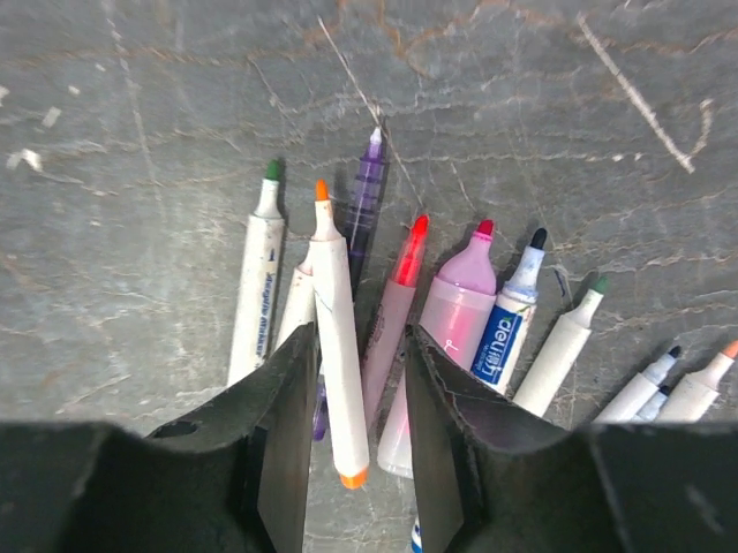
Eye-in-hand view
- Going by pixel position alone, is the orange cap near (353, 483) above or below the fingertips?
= below
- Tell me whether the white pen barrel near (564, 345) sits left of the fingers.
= no
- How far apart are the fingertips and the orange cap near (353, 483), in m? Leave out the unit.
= 0.07
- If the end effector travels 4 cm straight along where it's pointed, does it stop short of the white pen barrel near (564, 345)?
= no
